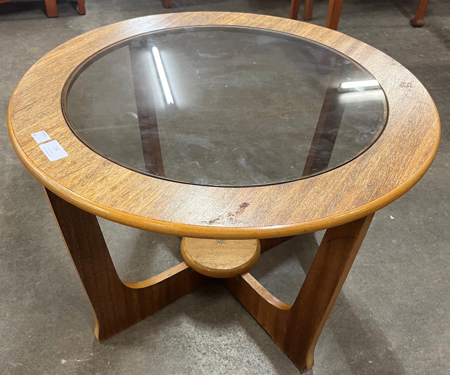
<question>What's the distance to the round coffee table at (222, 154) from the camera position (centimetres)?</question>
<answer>About 106.2 cm.</answer>
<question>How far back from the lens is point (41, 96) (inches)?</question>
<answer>Point (41, 96) sits about 45.0 in away.</answer>
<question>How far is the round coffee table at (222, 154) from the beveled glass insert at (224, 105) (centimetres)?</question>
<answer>approx 16.0 cm</answer>
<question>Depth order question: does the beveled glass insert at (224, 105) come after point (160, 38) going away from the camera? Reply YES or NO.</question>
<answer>NO.</answer>
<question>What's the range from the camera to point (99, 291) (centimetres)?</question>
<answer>125.5 cm.</answer>
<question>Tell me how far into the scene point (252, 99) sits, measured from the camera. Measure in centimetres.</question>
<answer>Point (252, 99) sits about 121.1 cm away.</answer>
